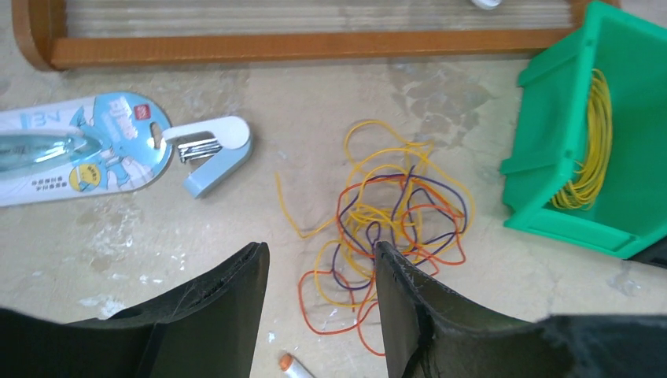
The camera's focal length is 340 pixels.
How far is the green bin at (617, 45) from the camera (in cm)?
27.4
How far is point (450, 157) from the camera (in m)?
0.313
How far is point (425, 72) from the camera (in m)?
0.316
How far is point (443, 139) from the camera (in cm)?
31.4
